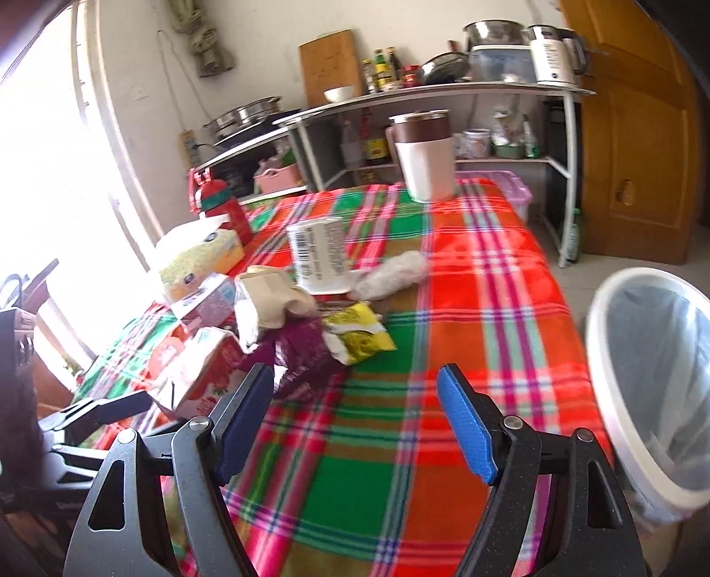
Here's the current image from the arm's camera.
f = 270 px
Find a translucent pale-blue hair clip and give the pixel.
No translucent pale-blue hair clip in this image.
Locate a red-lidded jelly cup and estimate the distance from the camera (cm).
Not visible.
whats closer to the camera the spot at pixel (212, 239) or the spot at pixel (264, 321)
spot at pixel (264, 321)
What distance separates the spot at pixel (382, 521) from the camera in cm?
10.2
How far is the purple wrapper at (302, 350) located from the spot at pixel (282, 249) in cm?
25.8
How far apart, point to point, are the yellow wrapper at (357, 333) and the spot at pixel (241, 325) in cm?
7.8
